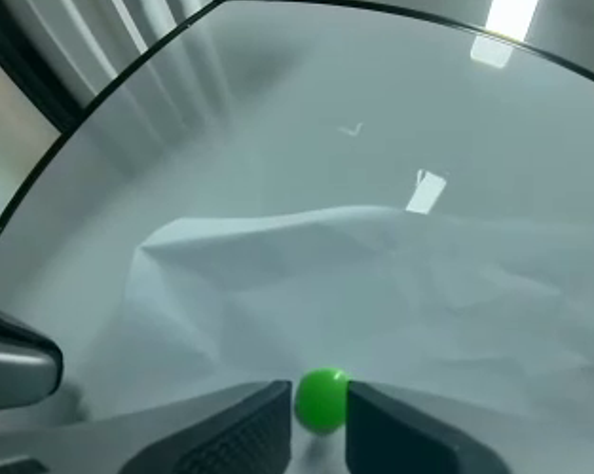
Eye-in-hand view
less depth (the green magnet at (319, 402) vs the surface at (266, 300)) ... The green magnet at (319, 402).
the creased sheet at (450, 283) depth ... 6 inches.
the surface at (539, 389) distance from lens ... 4 inches.
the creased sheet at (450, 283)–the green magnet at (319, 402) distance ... 4 inches.
